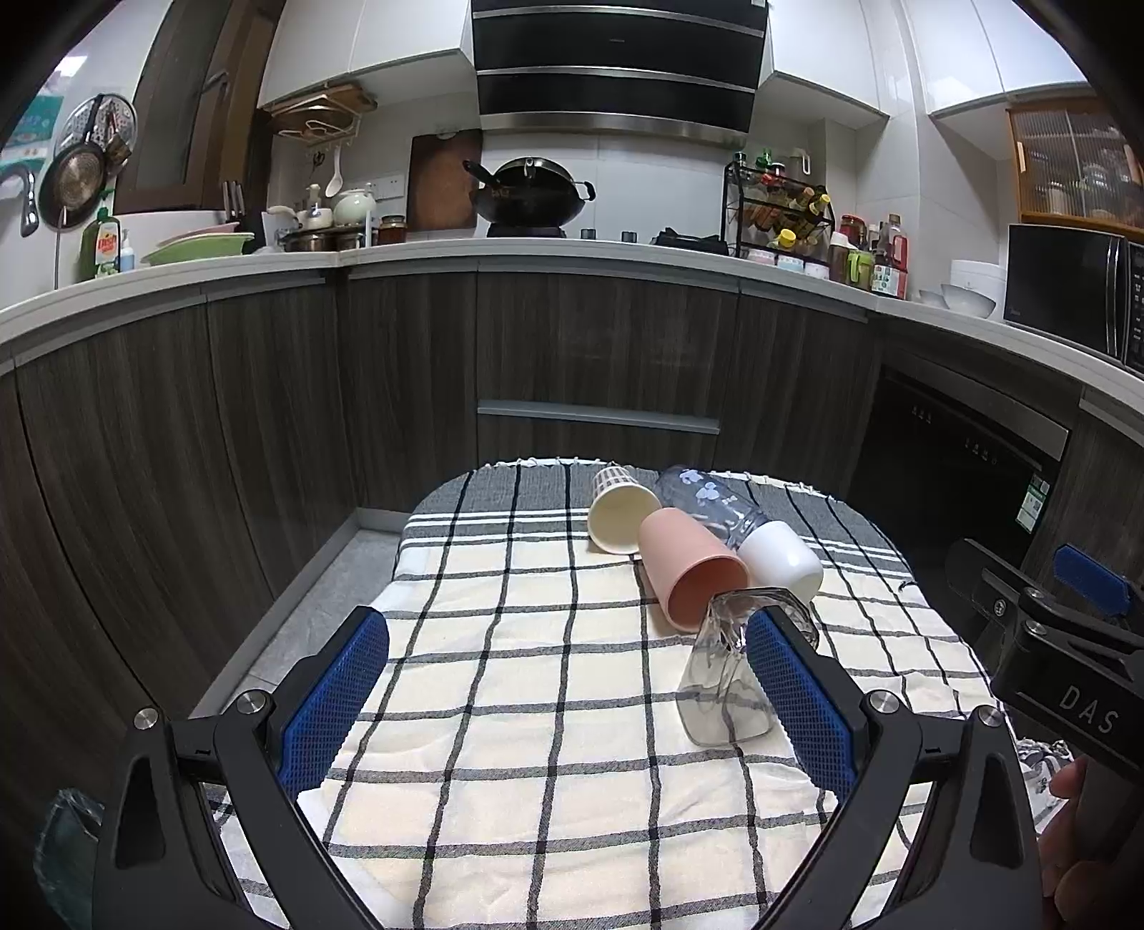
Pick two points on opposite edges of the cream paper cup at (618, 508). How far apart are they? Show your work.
Physical span ~ 7.7 cm
Opposite edges: (598, 546), (635, 478)
Span in pixels = sqrt((635 - 598)**2 + (546 - 478)**2) = 77 px
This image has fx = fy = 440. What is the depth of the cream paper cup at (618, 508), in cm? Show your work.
Distance = focal length * physical span / span in pixels = 440 * 7.7 / 77 = 44.0 cm
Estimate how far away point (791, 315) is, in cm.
87.7
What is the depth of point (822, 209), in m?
1.01
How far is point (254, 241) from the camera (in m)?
0.96
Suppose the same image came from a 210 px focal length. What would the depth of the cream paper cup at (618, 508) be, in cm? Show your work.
Distance = focal length * physical span / span in pixels = 210 * 7.7 / 77 = 21.0 cm
